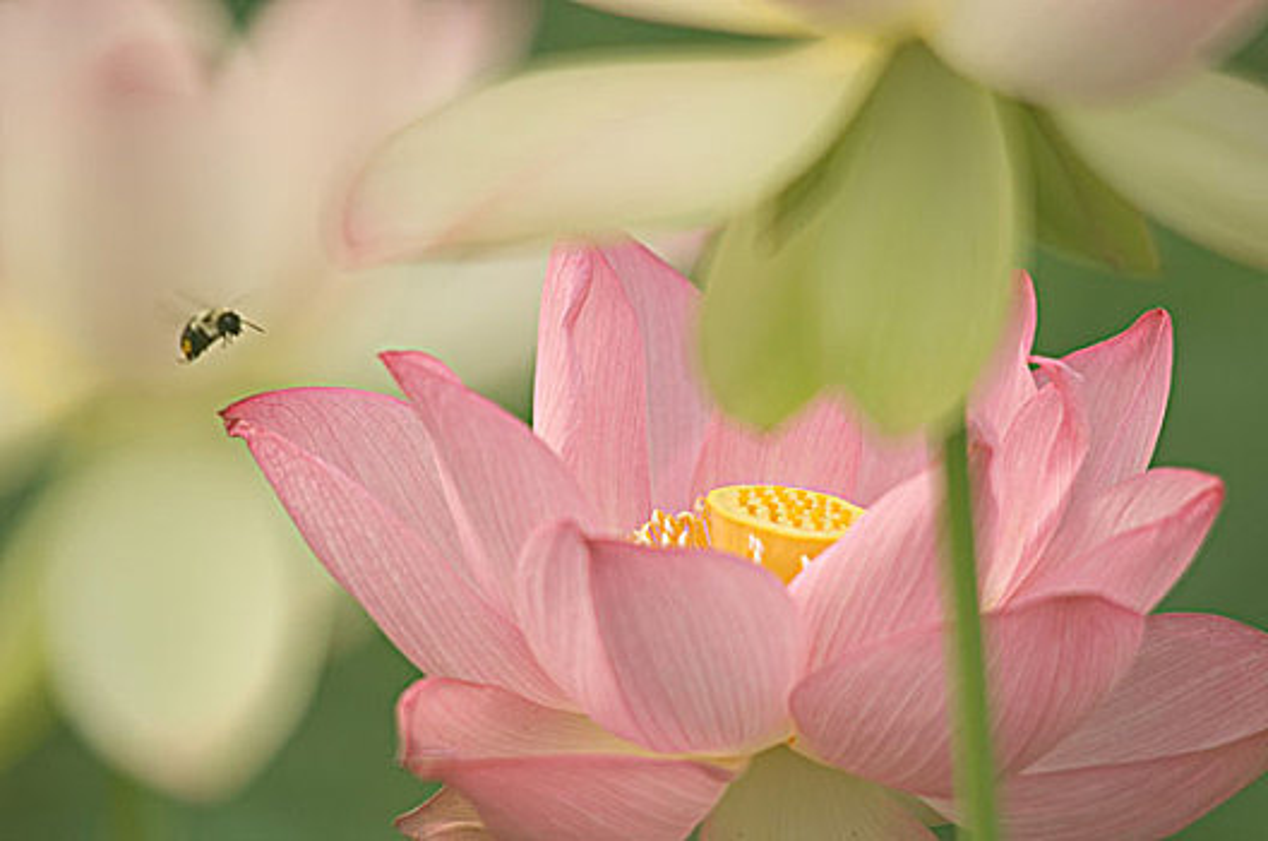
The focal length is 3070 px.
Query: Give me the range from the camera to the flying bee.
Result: 656 mm
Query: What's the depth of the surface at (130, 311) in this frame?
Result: 636 mm
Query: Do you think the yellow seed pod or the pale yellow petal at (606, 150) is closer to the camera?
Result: the pale yellow petal
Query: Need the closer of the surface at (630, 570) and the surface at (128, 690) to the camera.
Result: the surface at (630, 570)
